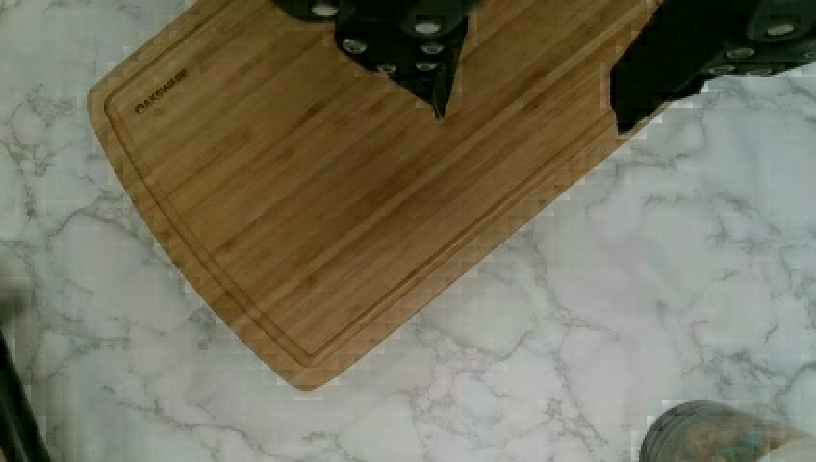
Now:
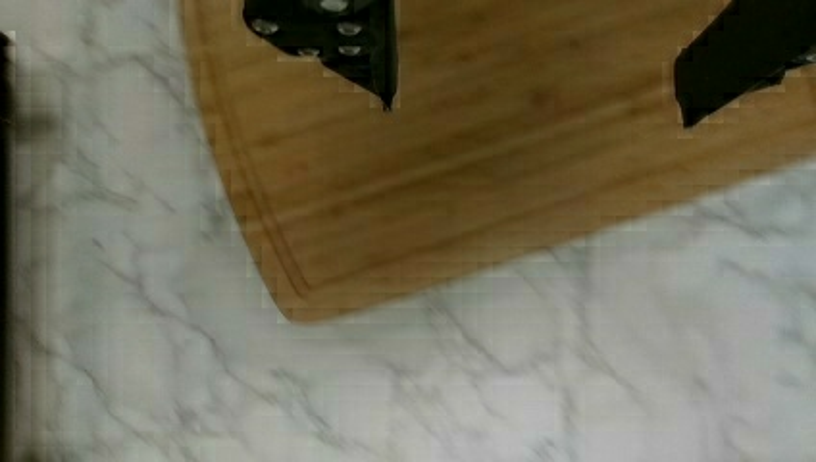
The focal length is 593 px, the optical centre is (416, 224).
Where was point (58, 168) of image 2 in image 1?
[47, 336]
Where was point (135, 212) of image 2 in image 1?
[132, 348]
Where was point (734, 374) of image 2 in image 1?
[686, 288]
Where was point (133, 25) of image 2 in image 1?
[66, 184]
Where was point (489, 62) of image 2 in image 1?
[390, 105]
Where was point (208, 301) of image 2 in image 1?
[227, 400]
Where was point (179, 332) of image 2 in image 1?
[211, 436]
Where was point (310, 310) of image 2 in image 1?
[319, 373]
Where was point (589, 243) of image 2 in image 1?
[532, 224]
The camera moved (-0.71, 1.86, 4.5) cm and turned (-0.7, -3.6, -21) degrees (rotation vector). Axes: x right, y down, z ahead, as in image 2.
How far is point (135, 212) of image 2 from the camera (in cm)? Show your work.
In image 1: (132, 348)
Lens distortion: small
With the camera's turn undone = (132, 348) rotated by (0.7, 3.6, 21) degrees = (153, 237)
Disparity in y = 237 − 212 = 25 px
Pixels from centre = 237 − 224 = 13 px
Depth = (focal length × move down − pixels from centre × move ahead) / disparity = (593 × 1.86 − 13 × 4.5) / 25 = (1102.98 − 58.5) / 25 = 1044.48 / 25 = 41.8 cm
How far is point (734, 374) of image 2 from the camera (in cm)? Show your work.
In image 1: (686, 288)
Lens distortion: small
With the camera's turn undone = (686, 288) rotated by (0.7, 3.6, 21) degrees = (690, 384)
Disparity in x = 690 − 734 = -44 px
Pixels from centre = 690 − 416 = 274 px
Depth = (focal length × move right − pixels from centre × move ahead) / disparity = (593 × (-0.71) − 274 × 4.5) / (-44) = (-421.03 − 1233) / (-44) = -1654.03 / (-44) = 37.6 cm
